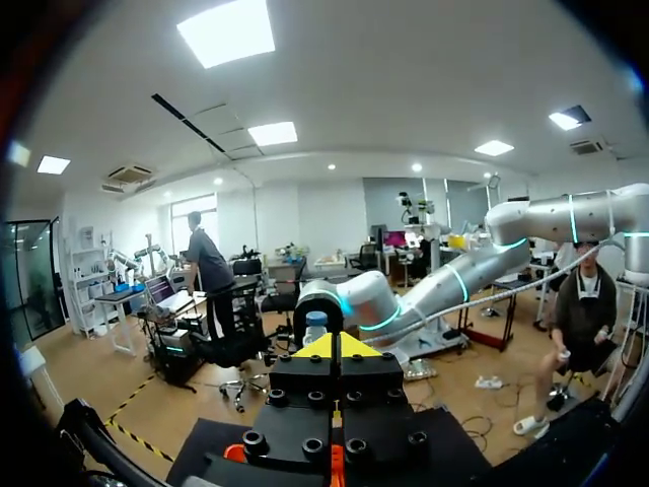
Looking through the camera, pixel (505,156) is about 3.16 meters away.
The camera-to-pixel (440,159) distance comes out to 3.60 meters.
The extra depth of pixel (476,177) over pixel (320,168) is 0.61 meters.
